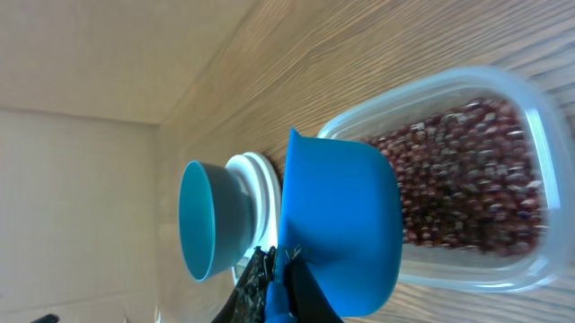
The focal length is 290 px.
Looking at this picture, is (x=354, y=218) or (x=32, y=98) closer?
(x=354, y=218)

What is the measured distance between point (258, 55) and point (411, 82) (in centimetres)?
29.6

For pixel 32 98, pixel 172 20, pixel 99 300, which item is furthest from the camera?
pixel 99 300

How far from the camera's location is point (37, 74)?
0.69m

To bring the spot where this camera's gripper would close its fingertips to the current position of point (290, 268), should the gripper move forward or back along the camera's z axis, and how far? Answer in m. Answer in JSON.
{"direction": "back", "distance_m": 0.017}

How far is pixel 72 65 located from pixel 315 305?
0.82 meters

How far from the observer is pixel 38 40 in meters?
0.57

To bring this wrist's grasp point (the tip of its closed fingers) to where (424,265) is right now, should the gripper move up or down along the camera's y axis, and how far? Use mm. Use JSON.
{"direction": "down", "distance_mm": 36}

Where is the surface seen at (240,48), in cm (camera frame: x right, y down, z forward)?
(-8.4, -20.7, 54.3)

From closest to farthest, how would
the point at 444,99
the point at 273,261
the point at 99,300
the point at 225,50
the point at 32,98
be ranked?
the point at 273,261, the point at 444,99, the point at 225,50, the point at 32,98, the point at 99,300

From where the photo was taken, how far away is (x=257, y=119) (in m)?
0.48

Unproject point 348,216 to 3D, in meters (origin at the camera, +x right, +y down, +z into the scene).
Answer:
(0.022, 0.020, 0.104)

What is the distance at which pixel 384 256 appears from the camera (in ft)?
0.34

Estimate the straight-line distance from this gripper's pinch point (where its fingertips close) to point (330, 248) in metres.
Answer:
0.02

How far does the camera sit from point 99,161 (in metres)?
1.02

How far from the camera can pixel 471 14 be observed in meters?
0.21

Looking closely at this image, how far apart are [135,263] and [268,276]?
1.18 metres

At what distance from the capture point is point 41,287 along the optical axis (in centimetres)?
90.0

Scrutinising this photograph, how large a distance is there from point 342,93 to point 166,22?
0.40m

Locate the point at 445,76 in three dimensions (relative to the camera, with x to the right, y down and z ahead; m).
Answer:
(0.087, -0.045, 0.157)

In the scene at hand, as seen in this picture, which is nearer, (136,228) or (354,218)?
(354,218)

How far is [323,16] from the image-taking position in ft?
1.15

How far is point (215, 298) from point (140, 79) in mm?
567

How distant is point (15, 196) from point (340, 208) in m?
1.14

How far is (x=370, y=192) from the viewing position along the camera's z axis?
11.0cm

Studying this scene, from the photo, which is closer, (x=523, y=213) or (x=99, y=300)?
(x=523, y=213)

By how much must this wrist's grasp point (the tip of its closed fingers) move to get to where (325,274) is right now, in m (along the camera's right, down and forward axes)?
(0.014, 0.005, 0.007)
